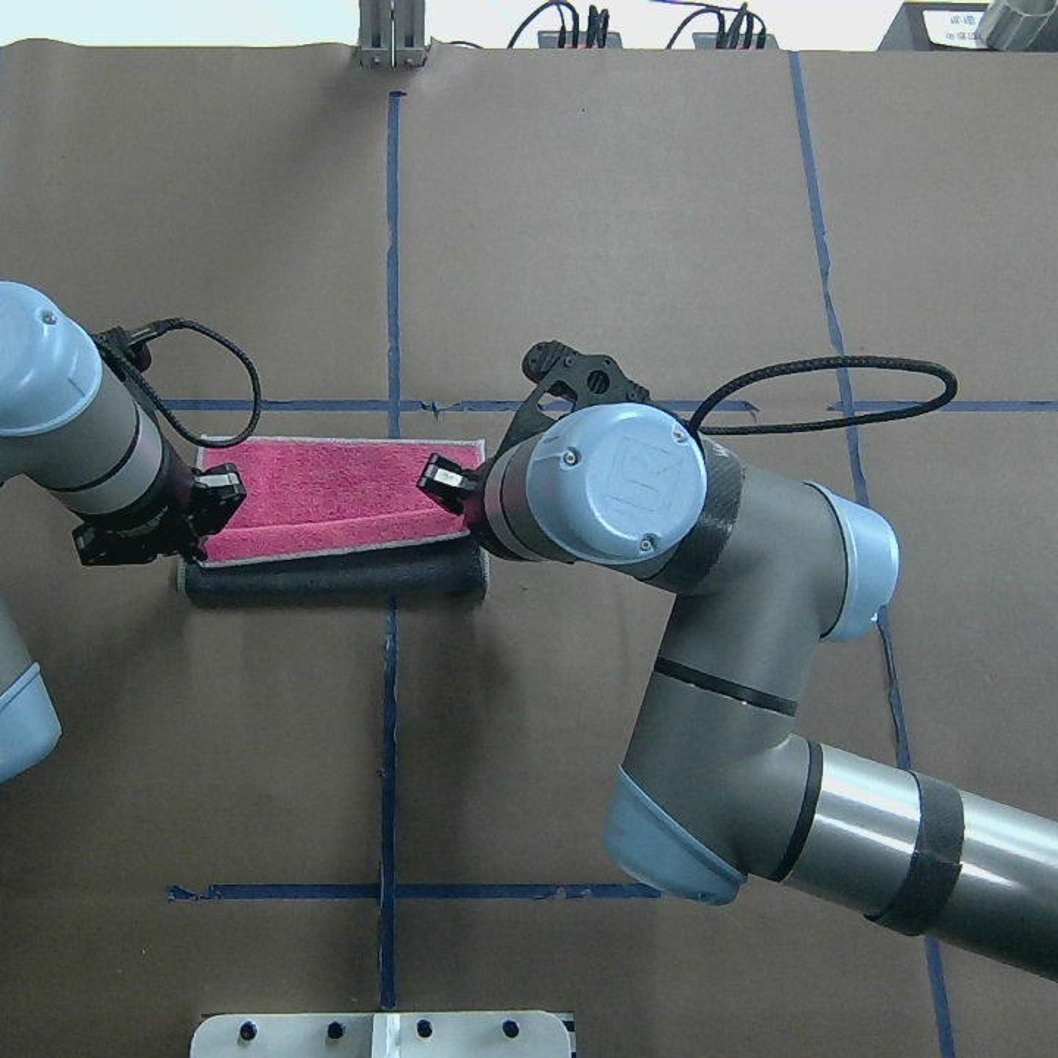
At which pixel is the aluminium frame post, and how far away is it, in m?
(391, 33), 0.991 m
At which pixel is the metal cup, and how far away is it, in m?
(1013, 25), 1.077 m
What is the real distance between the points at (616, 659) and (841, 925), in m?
0.249
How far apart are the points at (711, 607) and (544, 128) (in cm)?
65.3
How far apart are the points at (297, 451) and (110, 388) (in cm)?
33.1
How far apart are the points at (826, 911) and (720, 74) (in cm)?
78.5
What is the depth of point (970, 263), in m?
0.951
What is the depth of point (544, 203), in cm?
97.5
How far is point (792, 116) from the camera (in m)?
1.017
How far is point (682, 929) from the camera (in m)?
0.749
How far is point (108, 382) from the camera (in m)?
0.551
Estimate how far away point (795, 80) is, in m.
1.028
